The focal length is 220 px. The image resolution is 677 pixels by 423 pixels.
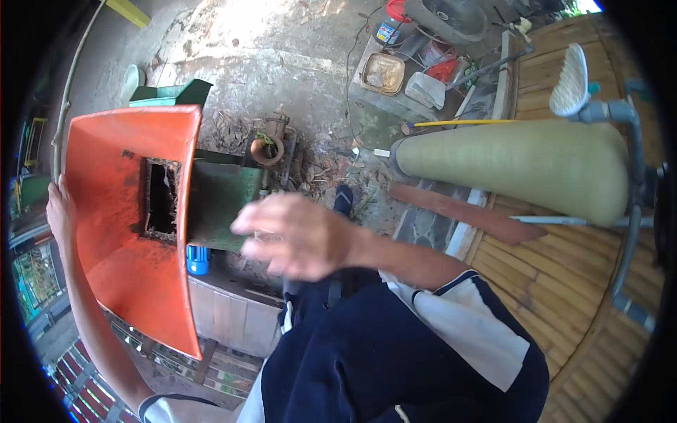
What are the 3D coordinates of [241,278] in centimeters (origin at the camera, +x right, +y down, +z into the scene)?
(-71.4, 43.7, 138.8)

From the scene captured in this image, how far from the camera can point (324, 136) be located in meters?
1.307

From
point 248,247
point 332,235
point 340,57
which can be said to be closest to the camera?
point 248,247

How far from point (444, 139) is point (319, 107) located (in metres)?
0.866

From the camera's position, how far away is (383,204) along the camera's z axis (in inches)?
58.46

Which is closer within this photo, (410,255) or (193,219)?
(410,255)

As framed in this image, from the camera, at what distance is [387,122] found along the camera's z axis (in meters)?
1.344

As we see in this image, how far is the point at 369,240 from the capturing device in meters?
0.310

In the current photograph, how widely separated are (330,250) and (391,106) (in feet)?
4.213

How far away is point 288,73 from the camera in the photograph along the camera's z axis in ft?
3.868

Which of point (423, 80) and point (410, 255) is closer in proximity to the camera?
point (410, 255)

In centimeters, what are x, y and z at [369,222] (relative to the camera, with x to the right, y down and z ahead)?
(18.9, 3.7, 149.1)

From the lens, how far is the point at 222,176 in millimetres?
412

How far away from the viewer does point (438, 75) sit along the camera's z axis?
1061 mm

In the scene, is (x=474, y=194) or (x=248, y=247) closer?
(x=248, y=247)

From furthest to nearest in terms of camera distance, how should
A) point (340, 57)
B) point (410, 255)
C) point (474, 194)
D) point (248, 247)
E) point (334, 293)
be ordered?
point (340, 57) → point (474, 194) → point (334, 293) → point (410, 255) → point (248, 247)

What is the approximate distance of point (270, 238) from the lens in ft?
0.690

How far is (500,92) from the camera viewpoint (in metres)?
0.732

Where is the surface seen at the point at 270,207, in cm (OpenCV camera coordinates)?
(-8.0, -1.2, 23.3)

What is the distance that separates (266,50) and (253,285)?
1.701 meters

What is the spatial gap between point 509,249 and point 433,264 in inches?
21.00

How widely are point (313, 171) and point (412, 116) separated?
728mm

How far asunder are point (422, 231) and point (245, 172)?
3.365 ft
